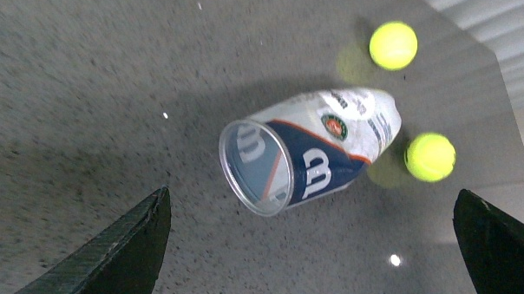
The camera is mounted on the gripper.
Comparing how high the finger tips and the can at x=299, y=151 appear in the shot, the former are lower.
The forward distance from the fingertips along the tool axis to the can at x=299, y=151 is 13.0 cm.
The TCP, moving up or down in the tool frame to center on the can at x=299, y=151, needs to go 6.7 cm down.
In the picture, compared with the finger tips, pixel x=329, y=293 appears lower.
